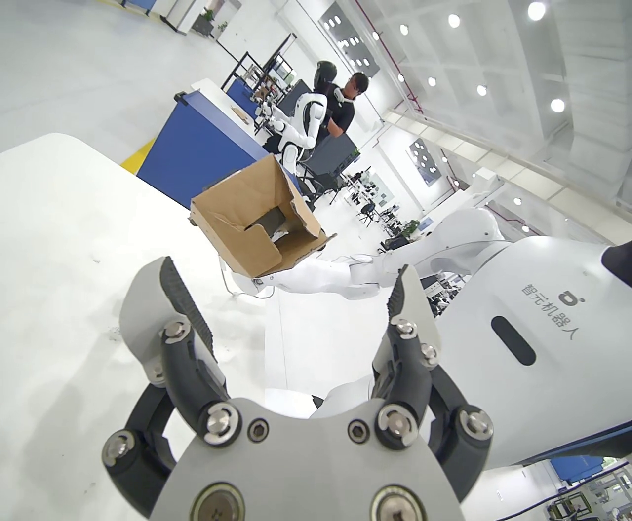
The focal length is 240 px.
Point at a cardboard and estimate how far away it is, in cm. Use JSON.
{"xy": [257, 205], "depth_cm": 20.8}
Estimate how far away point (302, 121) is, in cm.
217.5
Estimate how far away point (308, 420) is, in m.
0.062
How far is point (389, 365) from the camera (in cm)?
8.3
